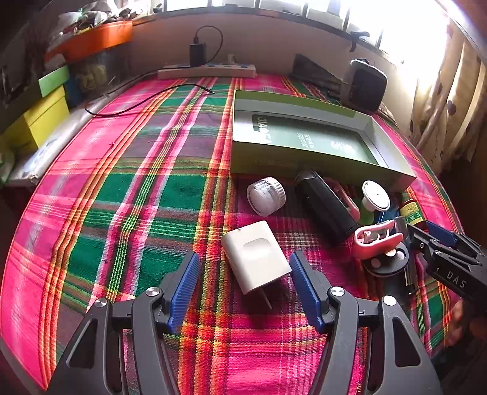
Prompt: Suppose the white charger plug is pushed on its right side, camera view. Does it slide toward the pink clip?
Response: No

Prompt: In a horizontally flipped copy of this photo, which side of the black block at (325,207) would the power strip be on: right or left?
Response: Right

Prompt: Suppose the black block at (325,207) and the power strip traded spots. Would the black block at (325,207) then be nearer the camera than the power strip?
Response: No

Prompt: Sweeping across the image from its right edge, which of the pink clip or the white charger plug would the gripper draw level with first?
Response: The pink clip

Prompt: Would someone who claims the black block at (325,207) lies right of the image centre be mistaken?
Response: No

